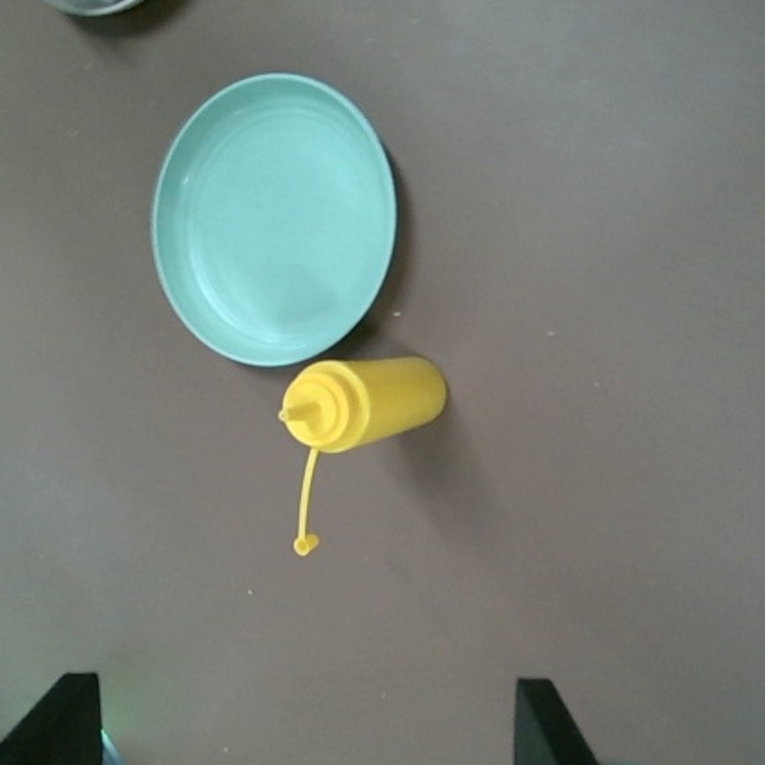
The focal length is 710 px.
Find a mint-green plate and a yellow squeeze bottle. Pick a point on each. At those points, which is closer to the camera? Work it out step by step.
Mint-green plate: at (276, 199), depth ≈ 51.2 cm
Yellow squeeze bottle: at (342, 406), depth ≈ 35.1 cm
Compare the depths: 35.1 < 51.2
Answer: yellow squeeze bottle
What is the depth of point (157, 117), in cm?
55.1
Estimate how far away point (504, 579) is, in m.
0.481
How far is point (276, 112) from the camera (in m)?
0.496
